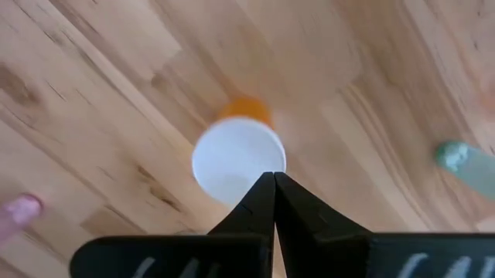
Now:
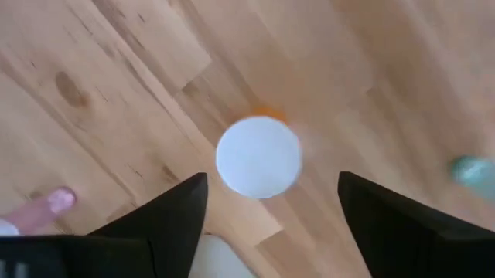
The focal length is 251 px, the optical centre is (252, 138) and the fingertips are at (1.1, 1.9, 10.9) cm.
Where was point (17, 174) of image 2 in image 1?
out of view
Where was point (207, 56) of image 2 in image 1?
[176, 43]
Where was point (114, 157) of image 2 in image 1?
[78, 159]
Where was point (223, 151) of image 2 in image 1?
[199, 155]
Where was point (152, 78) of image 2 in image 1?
[112, 69]
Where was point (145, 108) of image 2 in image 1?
[107, 103]
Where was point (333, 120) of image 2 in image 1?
[317, 110]
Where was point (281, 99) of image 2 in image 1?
[262, 88]
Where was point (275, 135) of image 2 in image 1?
[254, 137]
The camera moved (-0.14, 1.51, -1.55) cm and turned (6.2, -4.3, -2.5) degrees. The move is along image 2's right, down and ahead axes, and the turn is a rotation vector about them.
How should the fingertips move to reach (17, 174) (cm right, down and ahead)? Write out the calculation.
Same point in image 1: out of view, so can't triangulate
Depth by eye: about 23.0 cm
Right of the camera: about -21.8 cm
Down from the camera: about 3.4 cm
From the fingertips = (right, down, depth) - fingertips = (-21.8, 3.4, 23.0) - (1.1, 1.9, 10.9) = (-22.9, 1.5, 12.1) cm
Is that point where the fingertips would close? no
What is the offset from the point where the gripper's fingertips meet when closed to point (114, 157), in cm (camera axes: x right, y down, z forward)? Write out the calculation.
Same point in image 1: (78, 159)
Lens distortion: small
With the camera's turn undone = (78, 159) rotated by (-6.2, 4.3, 2.5) degrees = (101, 178)
Disparity in y = 178 - 157 = 21 px
Pixels from centre = 178 - 138 = 40 px
Depth = (focal length * move down - pixels from centre * move ahead) / disparity = (251 * 1.51 - 40 * (-1.55)) / 21 = (379.01 - (-62)) / 21 = 441.01 / 21 = 21.0 cm
Right of the camera: about -11.7 cm
Down from the camera: about 1.6 cm
From the fingertips = (right, down, depth) - fingertips = (-11.7, 1.6, 21.0) - (1.1, 1.9, 10.9) = (-12.8, -0.3, 10.1) cm
Is that point where the fingertips would close? no
